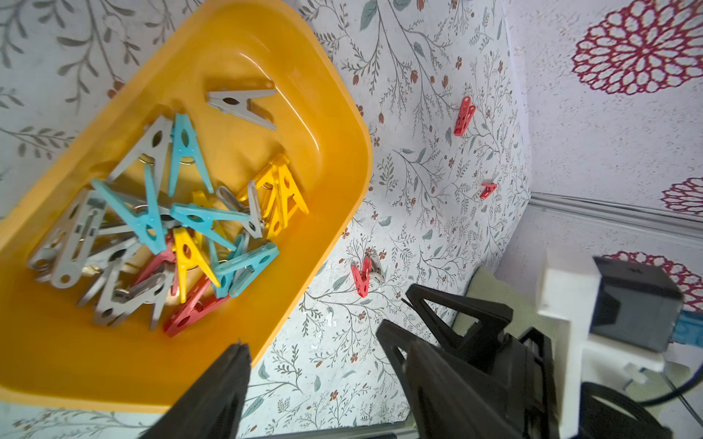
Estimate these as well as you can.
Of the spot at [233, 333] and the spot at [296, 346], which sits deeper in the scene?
spot at [296, 346]
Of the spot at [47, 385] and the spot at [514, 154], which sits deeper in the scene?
spot at [514, 154]
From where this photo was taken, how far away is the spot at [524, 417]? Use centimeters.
14.0
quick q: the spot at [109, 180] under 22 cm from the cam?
yes
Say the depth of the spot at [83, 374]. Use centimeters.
14.2
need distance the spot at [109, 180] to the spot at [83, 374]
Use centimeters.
10.8
